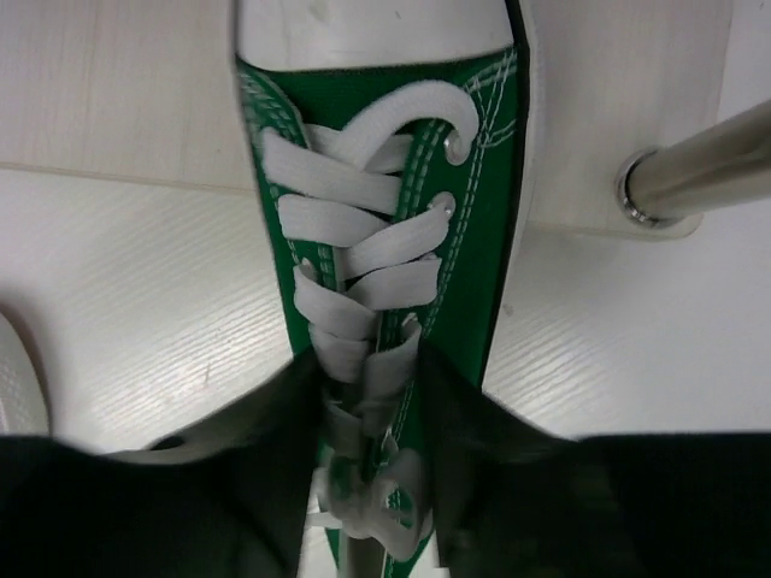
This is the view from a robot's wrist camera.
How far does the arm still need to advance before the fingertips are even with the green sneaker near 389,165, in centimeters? 1.5
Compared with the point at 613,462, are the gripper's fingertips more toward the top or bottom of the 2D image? Top.
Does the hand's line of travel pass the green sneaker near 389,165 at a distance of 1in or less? No.
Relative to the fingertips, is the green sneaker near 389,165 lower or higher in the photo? Higher.
